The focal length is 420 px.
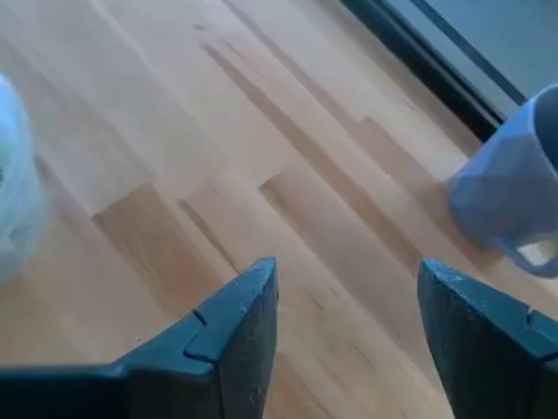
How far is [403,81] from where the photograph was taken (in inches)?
13.83

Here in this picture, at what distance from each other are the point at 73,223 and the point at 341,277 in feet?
0.534

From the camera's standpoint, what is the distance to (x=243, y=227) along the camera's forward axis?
0.888ft

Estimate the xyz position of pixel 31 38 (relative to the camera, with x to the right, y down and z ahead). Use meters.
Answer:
(-0.164, -0.114, 0.291)

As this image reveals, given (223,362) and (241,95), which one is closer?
(223,362)

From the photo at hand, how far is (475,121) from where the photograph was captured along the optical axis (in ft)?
1.121

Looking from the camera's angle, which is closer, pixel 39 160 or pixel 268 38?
pixel 39 160

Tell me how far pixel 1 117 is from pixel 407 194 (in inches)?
9.69

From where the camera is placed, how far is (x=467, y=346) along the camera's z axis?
7.6cm

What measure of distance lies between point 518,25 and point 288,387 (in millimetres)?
2264

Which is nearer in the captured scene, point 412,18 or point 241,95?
point 241,95

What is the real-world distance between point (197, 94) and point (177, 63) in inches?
1.17

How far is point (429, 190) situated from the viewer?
0.313 meters

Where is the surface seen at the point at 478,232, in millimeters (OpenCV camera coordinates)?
(142, 16, 289)

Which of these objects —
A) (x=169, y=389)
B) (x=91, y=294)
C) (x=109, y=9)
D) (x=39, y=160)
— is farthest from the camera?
(x=109, y=9)

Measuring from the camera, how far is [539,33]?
193.2 centimetres

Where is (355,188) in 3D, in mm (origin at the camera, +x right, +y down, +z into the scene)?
(56, -15, 300)

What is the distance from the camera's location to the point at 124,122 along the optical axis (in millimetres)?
281

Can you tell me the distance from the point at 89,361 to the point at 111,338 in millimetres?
14

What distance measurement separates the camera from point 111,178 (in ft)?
0.869

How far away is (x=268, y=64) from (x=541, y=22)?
2263 mm

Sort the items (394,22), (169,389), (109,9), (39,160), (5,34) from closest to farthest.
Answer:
(169,389) < (39,160) < (5,34) < (109,9) < (394,22)

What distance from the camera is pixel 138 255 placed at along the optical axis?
0.821 feet
